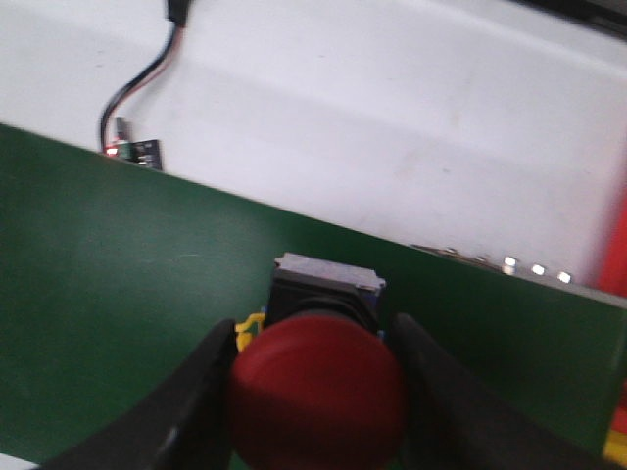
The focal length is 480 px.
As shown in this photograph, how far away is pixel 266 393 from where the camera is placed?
0.275 ft

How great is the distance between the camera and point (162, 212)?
228 millimetres

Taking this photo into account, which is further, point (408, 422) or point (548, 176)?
point (548, 176)

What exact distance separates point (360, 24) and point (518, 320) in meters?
0.198

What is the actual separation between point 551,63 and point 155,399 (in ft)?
1.038

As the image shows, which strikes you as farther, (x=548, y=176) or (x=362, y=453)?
(x=548, y=176)

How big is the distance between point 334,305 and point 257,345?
0.068 ft

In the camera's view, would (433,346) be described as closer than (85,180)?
Yes

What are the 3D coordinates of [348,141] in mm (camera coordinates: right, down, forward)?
(24, -52, 302)

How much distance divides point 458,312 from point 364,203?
95 mm

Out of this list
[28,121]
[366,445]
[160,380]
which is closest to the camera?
[366,445]

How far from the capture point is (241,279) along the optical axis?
0.229 meters

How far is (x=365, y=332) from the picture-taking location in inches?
3.54

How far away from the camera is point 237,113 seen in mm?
301

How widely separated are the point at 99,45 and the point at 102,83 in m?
0.024

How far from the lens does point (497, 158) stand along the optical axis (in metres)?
0.304

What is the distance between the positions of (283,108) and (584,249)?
206mm

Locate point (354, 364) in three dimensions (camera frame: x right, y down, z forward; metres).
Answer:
(0.008, 0.025, 0.085)

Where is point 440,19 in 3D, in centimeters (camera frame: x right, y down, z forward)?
(8.2, -12.9, 30.6)

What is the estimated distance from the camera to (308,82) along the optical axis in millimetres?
303

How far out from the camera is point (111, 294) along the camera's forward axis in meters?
0.228

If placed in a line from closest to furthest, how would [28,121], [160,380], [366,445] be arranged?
[366,445], [160,380], [28,121]

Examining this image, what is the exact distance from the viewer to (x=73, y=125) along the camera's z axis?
296mm
